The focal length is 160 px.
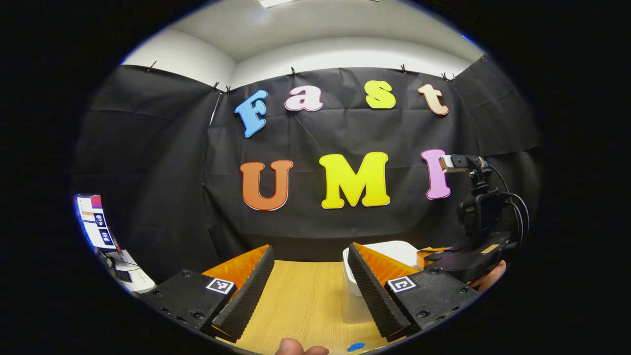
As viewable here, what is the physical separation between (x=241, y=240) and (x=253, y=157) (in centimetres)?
53.7

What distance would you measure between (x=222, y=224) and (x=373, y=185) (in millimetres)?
860

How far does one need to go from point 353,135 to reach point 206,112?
91.5cm

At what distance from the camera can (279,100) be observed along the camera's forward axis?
0.798 metres

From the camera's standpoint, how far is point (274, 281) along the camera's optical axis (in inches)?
20.59

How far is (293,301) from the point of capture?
398 mm

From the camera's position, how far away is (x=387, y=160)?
2.380 feet

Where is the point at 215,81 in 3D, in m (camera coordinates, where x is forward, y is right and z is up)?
(0.748, -0.734, 0.845)

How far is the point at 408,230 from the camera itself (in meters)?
0.691

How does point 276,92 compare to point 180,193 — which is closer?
point 180,193

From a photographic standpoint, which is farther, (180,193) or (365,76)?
(365,76)

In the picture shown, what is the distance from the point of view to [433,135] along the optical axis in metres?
0.656

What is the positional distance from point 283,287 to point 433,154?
1.009m

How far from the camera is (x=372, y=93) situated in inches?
28.92

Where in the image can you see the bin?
(394, 250)

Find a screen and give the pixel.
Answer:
[93, 222]

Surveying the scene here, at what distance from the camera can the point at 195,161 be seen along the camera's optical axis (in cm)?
69.7

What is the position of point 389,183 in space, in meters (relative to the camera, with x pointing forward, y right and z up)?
(0.722, 0.369, -0.009)
